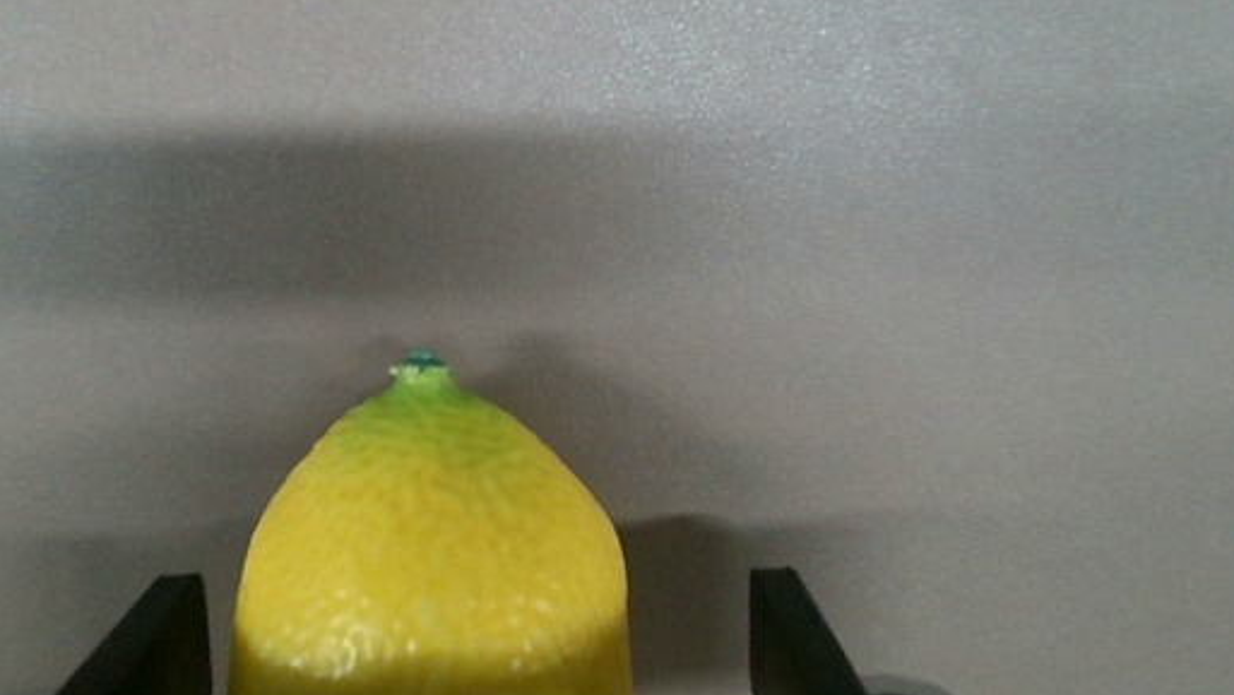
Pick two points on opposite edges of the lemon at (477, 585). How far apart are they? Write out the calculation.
True span ≈ 5.4 cm
Endpoints: (241, 585), (624, 585)
Span in the image = 624 − 241 = 383 px
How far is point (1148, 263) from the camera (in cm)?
16.1
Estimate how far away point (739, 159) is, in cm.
16.0
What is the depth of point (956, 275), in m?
0.162
